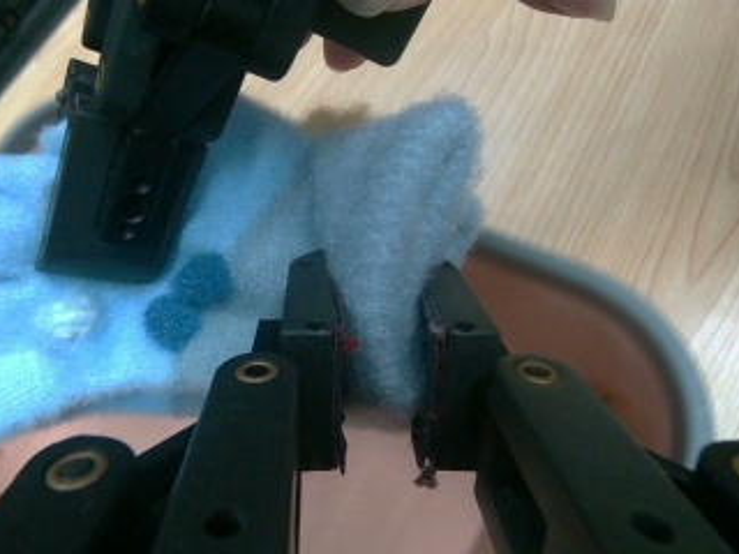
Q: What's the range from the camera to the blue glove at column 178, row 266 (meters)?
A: About 0.098 m.
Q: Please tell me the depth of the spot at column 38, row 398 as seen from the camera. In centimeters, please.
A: About 10.0 cm.
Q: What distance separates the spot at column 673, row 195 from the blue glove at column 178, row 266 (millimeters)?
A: About 207 mm.
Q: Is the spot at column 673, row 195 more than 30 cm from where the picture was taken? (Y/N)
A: N.
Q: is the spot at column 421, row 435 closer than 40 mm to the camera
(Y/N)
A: N.
